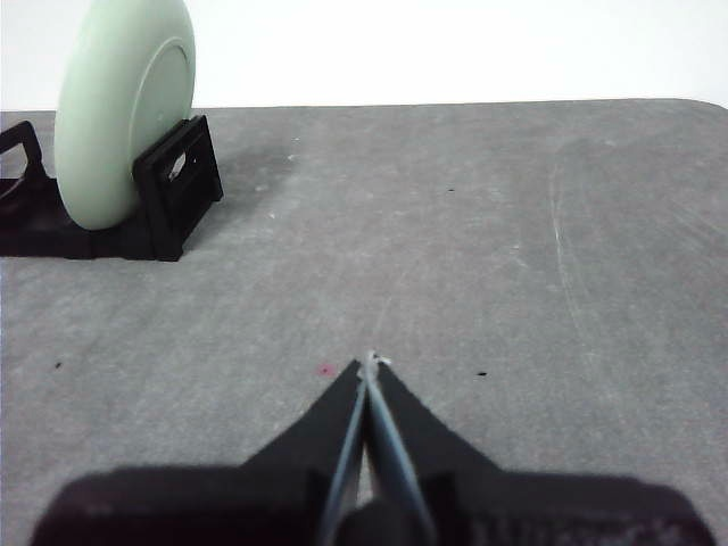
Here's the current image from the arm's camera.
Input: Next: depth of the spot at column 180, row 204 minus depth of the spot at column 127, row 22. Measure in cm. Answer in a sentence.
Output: The extra depth of the spot at column 180, row 204 over the spot at column 127, row 22 is 10.0 centimeters.
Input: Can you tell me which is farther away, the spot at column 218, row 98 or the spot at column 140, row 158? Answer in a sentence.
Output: Between the spot at column 218, row 98 and the spot at column 140, row 158, the more distant from the lens is the spot at column 218, row 98.
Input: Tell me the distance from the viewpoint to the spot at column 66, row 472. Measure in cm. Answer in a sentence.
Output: The camera is separated from the spot at column 66, row 472 by 24.1 centimeters.
